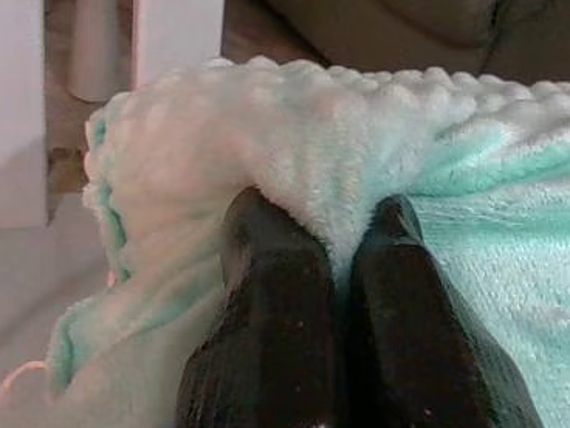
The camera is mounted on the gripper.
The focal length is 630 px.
How far does pixel [180, 402] lie from the point of view of this shot? No need to be exact. Answer: 7 cm.
In this picture, how far from the camera is pixel [361, 248]? No need to be exact. Answer: 8 cm.
How long would a straight line from pixel [20, 265] to pixel [180, 402] be? No need to be exact. Answer: 28 cm.
